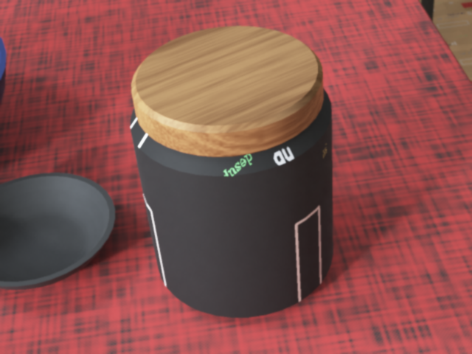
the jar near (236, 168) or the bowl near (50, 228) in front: The jar
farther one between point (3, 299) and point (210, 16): Point (210, 16)
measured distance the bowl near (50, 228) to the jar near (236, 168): 15.0 cm
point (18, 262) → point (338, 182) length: 17.1 cm
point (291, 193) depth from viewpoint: 33.5 cm
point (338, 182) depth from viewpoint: 44.7 cm
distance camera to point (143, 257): 41.5 cm
